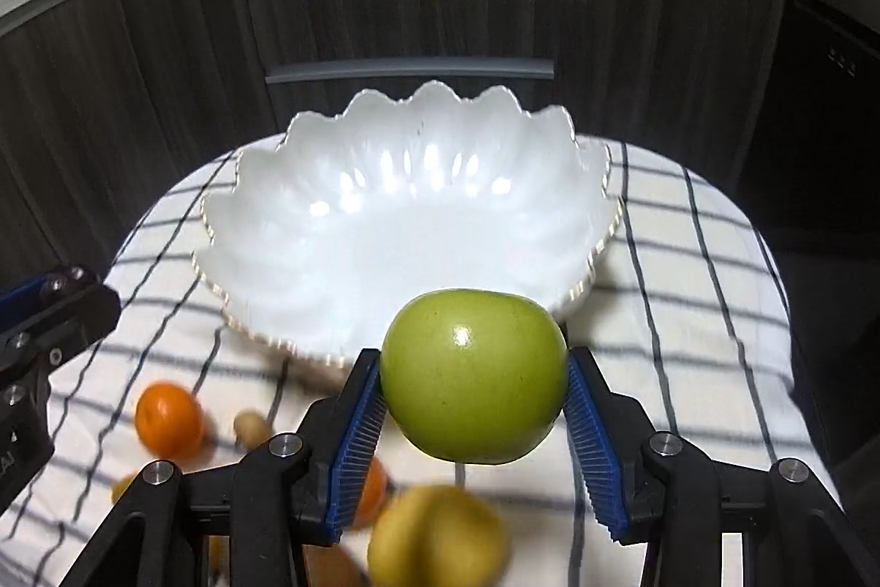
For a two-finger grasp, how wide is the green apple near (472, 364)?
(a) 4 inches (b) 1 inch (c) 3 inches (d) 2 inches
(d) 2 inches

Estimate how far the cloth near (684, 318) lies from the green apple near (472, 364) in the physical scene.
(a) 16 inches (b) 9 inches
(b) 9 inches

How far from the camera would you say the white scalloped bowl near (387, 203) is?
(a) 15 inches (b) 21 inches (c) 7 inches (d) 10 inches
(a) 15 inches

